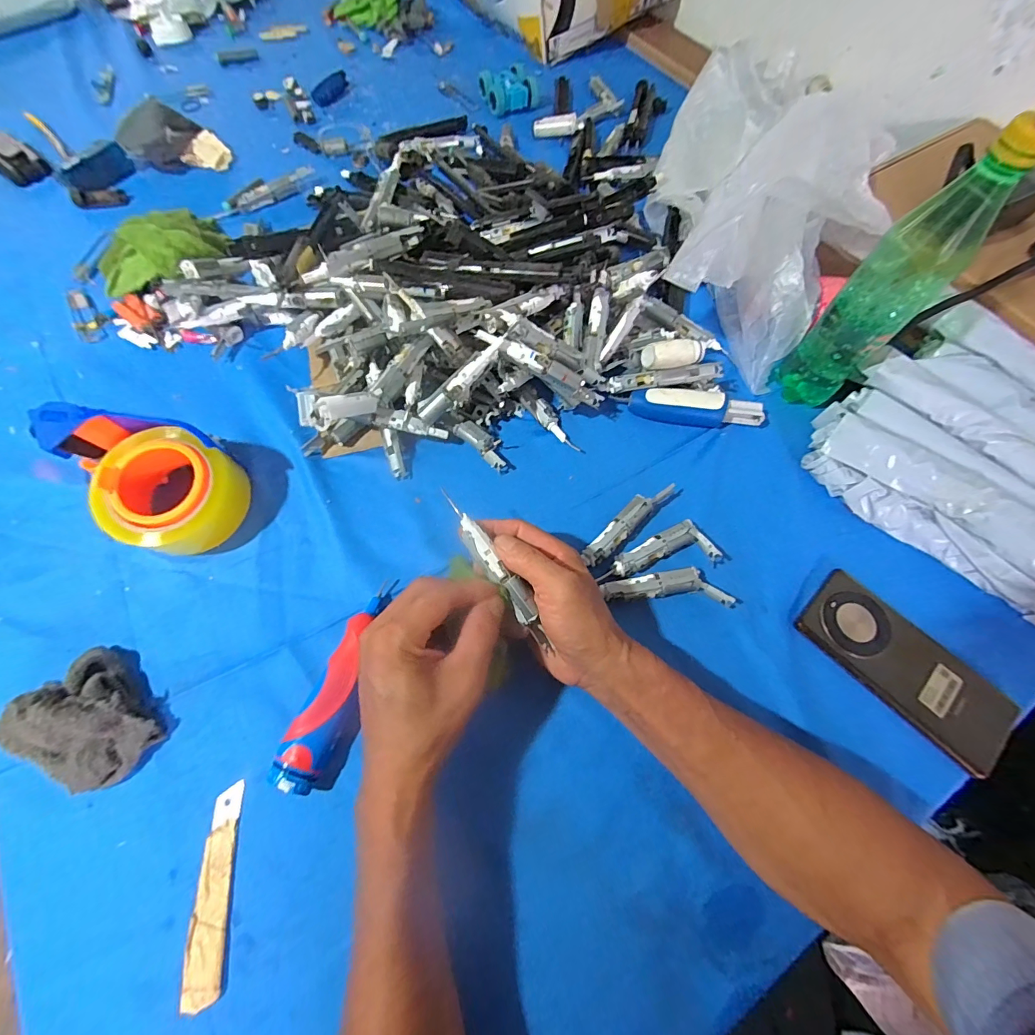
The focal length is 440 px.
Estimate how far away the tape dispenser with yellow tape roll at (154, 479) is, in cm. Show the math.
Opposite edges: (37, 444), (250, 479)
Real size across the line of sight ≈ 18.9 cm
Apparent size = √((250 - 37)² + (479 - 444)²) = 216 px
Depth = focal length · real size / apparent size = 440 · 18.9 / 216 = 38.5 cm
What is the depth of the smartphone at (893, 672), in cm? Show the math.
Opposite edges: (814, 593), (1004, 750)
Real size across the line of sight ≈ 20.7 cm
Apparent size = √((1004 - 814)² + (750 - 593)²) = 246 px
Depth = focal length · real size / apparent size = 440 · 20.7 / 246 = 37.0 cm
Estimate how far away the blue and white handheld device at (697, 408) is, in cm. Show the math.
Opposite edges: (628, 408), (763, 408)
Real size across the line of sight ≈ 13.9 cm
Apparent size = 763 - 628 = 135 px
Depth = focal length · real size / apparent size = 440 · 13.9 / 135 = 45.3 cm
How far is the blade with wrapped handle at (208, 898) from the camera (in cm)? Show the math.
Opposite edges: (222, 793), (199, 1014)
Real size across the line of sight ≈ 15.2 cm
Apparent size = √((222 - 199)² + (1014 - 793)²) = 222 px
Depth = focal length · real size / apparent size = 440 · 15.2 / 222 = 30.1 cm
